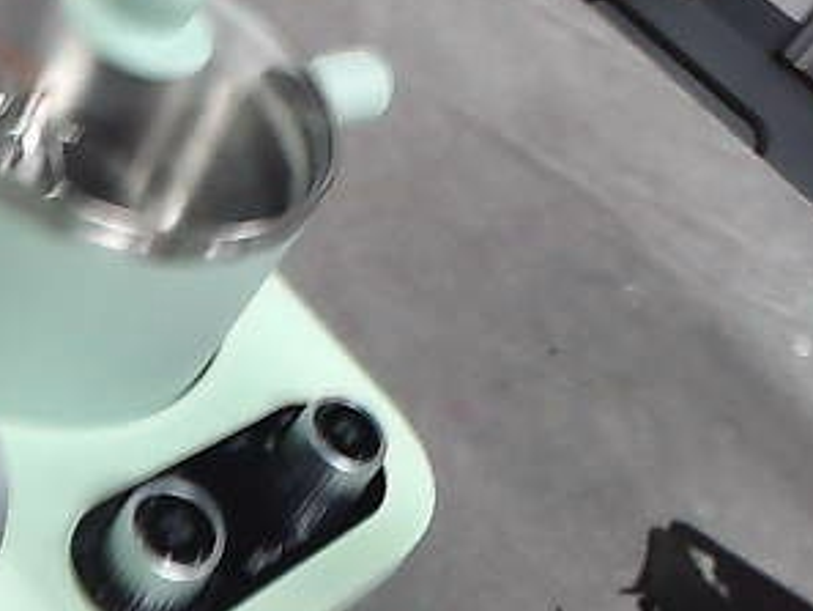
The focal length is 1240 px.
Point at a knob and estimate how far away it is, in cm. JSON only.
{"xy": [168, 530], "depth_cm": 37.3}
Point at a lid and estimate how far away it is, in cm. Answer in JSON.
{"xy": [67, 50], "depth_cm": 37.5}
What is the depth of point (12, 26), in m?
0.438
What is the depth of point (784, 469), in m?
0.669
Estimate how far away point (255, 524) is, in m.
0.404
